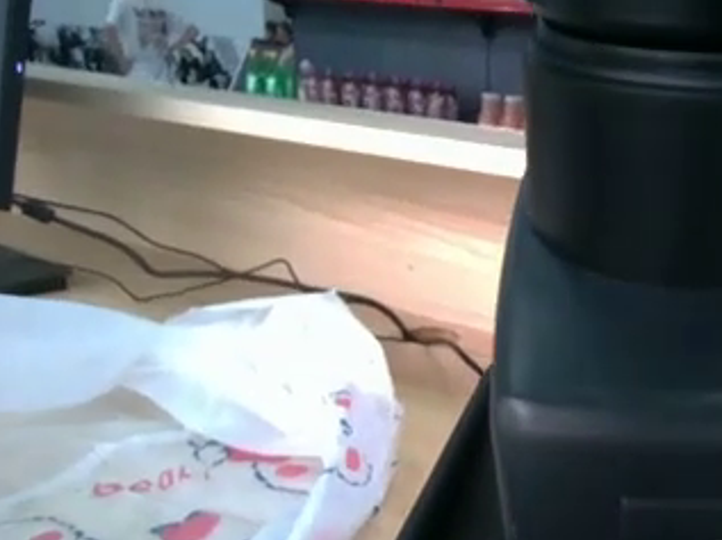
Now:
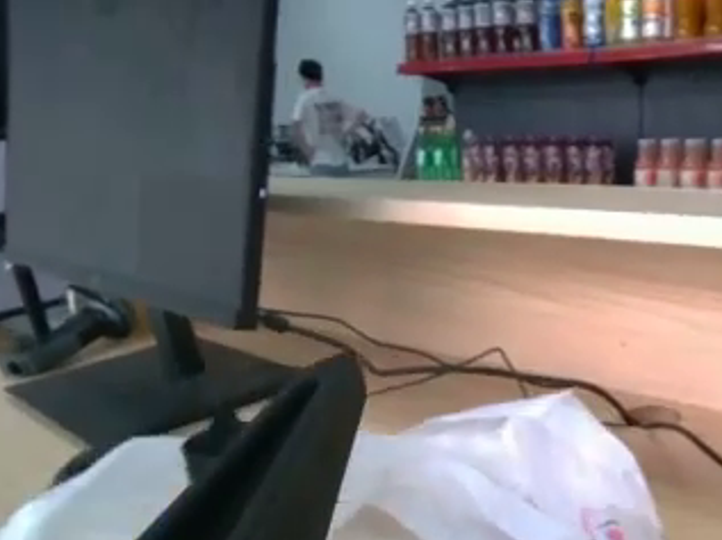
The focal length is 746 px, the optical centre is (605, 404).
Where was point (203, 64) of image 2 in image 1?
out of view
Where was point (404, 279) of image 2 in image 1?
[198, 188]
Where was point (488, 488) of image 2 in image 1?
[244, 372]
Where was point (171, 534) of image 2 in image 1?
on the gripper
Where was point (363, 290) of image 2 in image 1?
[154, 197]
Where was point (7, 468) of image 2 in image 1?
out of view
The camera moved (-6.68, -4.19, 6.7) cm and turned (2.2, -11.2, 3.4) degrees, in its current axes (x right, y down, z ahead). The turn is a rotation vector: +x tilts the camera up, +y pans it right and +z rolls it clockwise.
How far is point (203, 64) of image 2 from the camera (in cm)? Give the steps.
Same point in image 1: out of view, so can't triangulate
Depth by eye ~ 51.6 cm
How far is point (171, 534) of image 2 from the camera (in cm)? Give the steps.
Same point in image 1: it moves with the camera, so can't triangulate
Depth by eye ~ 8.3 cm
